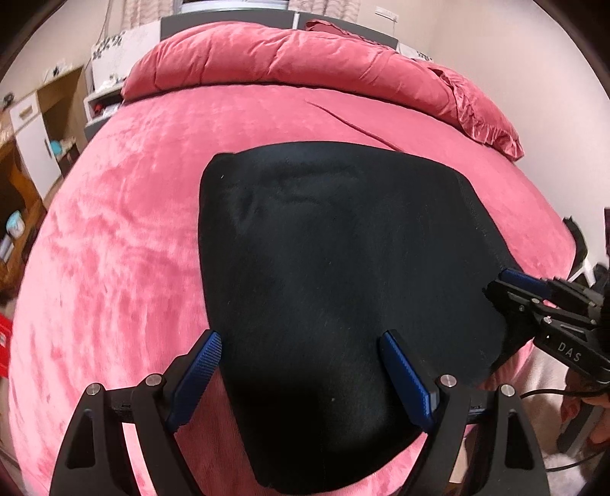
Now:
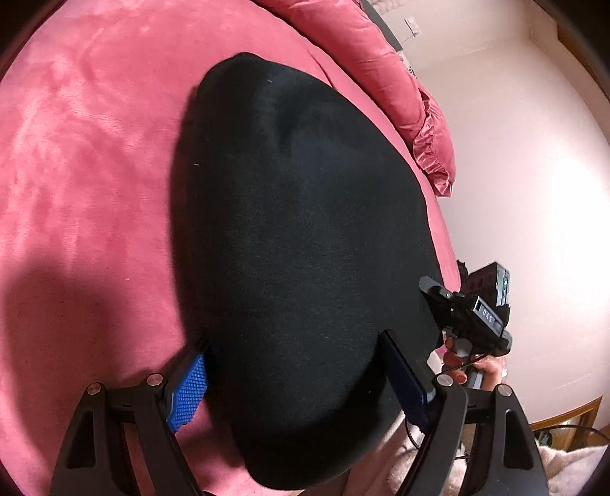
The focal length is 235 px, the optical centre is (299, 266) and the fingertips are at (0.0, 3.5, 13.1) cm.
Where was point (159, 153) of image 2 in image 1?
[191, 251]
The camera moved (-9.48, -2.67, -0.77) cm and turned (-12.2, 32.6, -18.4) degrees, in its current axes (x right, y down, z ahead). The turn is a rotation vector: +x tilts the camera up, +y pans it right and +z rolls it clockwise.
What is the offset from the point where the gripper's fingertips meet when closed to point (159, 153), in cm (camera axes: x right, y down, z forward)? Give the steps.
Match in image 1: (191, 251)
Lens distortion: large, but it has little effect on this depth
Corrected for the turn = (191, 251) rotated by (12.2, -32.6, 18.4) degrees = (-52, 76)
Shift in x = -52 − 159 = -211 px
Pixels from centre = -52 − 299 = -351 px
Depth = (focal length × move right − pixels from centre × move ahead) ÷ shift = (235 × (-9.48) − (-351) × (-0.77)) ÷ (-211) = (-2227.8 − 270.27) ÷ (-211) = -2498.07 ÷ (-211) = 11.8 cm
Right of the camera ≈ -9.0 cm
Down from the camera ≈ -7.2 cm
Offset = (right, down, depth) − fingertips = (-9.0, -7.2, 11.8) − (0.0, 3.5, 13.1) = (-9.0, -10.7, -1.3) cm
Between the fingers? no
